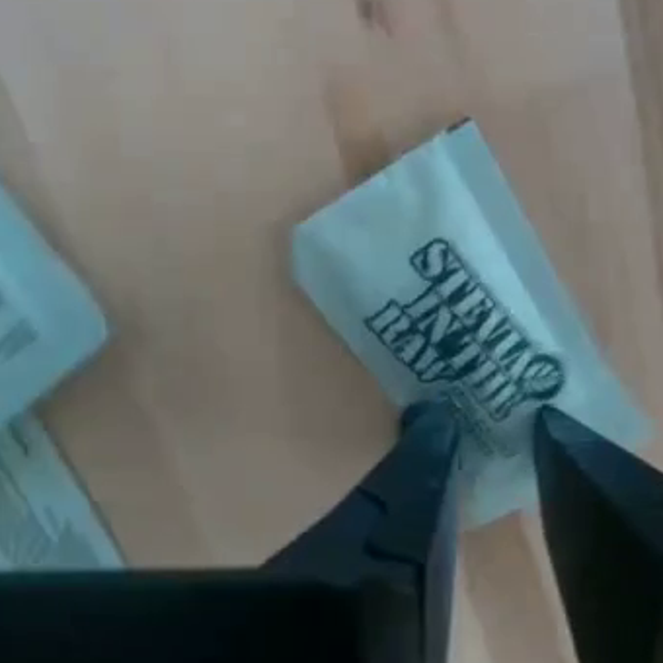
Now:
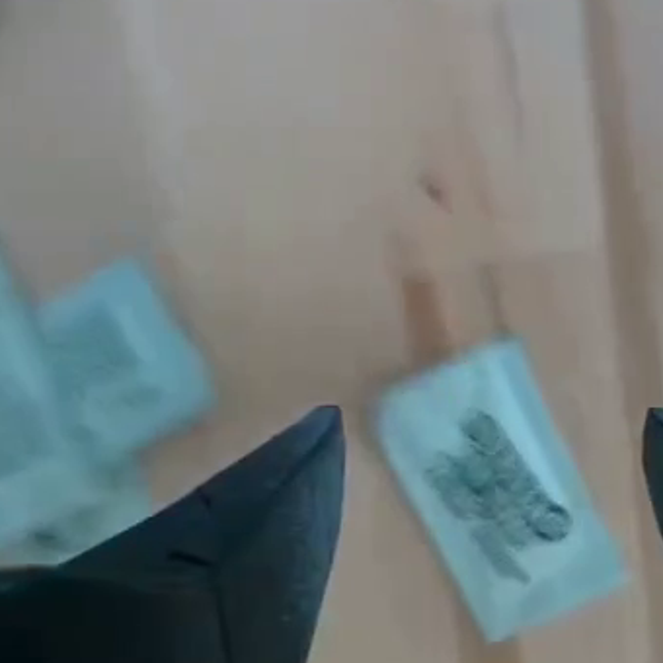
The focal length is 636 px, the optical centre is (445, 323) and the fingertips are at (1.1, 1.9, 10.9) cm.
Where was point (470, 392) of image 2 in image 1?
[415, 210]
